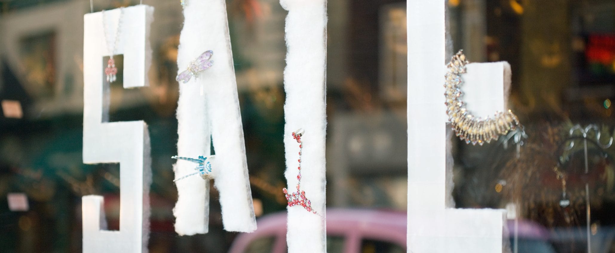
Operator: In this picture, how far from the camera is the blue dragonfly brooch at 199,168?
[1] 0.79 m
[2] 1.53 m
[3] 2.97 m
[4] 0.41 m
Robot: 2
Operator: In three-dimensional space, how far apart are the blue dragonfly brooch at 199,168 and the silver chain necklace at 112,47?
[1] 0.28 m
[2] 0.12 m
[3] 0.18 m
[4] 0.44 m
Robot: 1
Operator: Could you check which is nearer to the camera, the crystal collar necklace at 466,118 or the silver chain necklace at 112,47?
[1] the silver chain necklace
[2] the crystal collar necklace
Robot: 2
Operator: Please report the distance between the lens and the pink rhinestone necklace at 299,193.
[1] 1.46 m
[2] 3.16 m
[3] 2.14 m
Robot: 1
